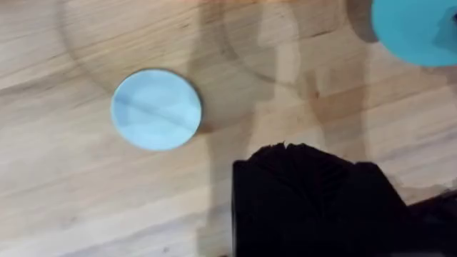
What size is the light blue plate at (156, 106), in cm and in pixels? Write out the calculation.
Real span ≈ 11.5 cm
Edges: (111, 109), (201, 109)
Span in pixels = 201 - 111 = 90 px
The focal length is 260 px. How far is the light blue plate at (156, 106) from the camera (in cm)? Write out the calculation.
Distance = focal length · real span / span in pixels = 260 · 11.5 / 90 = 33.2 cm
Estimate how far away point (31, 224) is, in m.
0.399
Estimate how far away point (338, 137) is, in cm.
42.0
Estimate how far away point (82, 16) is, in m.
0.288
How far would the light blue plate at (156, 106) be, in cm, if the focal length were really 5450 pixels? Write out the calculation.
Distance = focal length · real span / span in pixels = 5450 · 11.5 / 90 = 696.4 cm
